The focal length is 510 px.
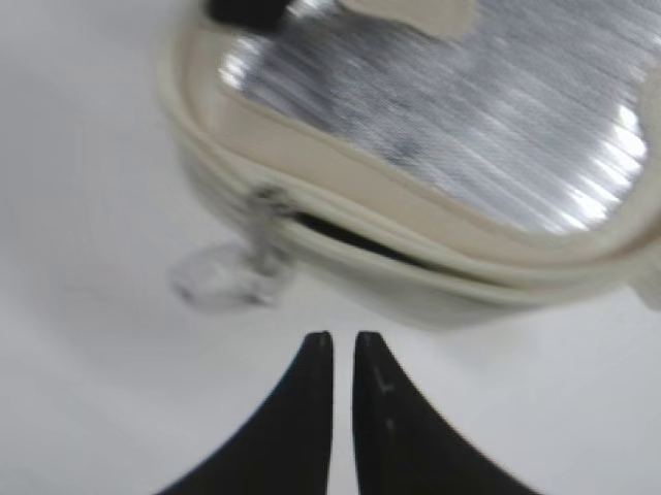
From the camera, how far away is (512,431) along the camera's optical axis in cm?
24.6

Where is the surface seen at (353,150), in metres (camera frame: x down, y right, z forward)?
(-0.021, 0.006, 0.132)

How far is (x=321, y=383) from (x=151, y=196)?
21.5cm

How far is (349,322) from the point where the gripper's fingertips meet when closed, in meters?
0.140

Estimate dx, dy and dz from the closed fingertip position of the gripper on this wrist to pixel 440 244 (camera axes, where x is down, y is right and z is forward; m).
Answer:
(-0.032, 0.024, 0.005)

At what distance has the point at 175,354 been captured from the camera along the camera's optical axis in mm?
259

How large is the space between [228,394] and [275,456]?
19.5 cm

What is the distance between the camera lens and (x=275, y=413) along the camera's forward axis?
0.270 feet

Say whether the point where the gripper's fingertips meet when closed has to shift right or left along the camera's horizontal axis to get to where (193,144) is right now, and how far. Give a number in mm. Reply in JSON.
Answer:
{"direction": "left", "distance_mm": 38}

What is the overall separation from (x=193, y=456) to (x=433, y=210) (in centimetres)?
18.9

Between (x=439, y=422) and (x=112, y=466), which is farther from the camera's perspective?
(x=112, y=466)

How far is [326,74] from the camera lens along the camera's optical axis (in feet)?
0.452

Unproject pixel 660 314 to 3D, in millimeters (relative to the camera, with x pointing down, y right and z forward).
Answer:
(42, 164, 255)

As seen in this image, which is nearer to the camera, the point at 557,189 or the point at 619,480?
the point at 557,189

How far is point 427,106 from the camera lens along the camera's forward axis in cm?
13.7

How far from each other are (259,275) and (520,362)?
0.452 feet

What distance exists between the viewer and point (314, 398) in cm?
8.7

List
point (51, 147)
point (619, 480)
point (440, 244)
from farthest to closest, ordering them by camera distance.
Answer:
point (51, 147)
point (619, 480)
point (440, 244)

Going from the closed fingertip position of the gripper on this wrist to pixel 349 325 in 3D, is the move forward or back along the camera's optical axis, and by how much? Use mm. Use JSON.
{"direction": "forward", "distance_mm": 139}

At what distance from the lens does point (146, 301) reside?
0.871 ft

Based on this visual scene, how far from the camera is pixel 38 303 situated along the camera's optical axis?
0.267 metres

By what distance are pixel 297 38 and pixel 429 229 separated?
0.206 feet

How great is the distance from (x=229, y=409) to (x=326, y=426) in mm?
173

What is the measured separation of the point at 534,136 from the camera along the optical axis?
0.134 m

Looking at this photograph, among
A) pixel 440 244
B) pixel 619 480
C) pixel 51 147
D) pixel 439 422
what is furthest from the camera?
pixel 51 147

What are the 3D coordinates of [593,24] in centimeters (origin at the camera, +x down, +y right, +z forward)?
(-5.6, 7.1, 13.9)
